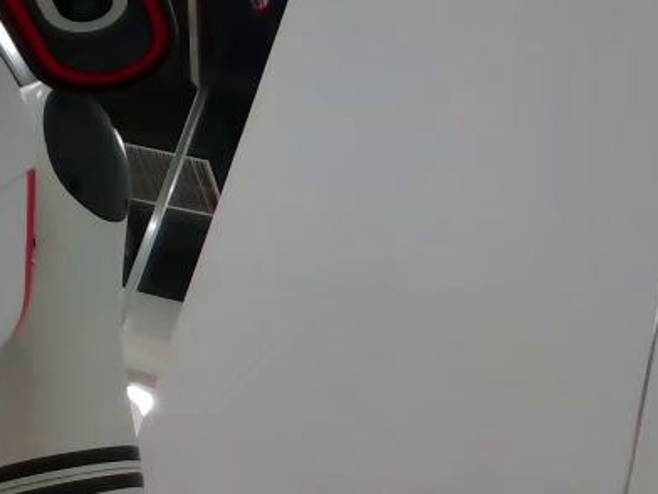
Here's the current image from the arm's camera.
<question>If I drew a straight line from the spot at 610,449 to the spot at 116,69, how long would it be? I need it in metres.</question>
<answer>0.607 m.</answer>
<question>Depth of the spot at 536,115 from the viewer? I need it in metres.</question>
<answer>0.919 m.</answer>
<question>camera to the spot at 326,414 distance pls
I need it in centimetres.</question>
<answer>82.7 cm.</answer>
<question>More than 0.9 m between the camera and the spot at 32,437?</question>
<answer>No.</answer>
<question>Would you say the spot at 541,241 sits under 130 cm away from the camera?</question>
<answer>Yes.</answer>
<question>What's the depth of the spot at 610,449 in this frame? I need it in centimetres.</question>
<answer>80.8 cm.</answer>
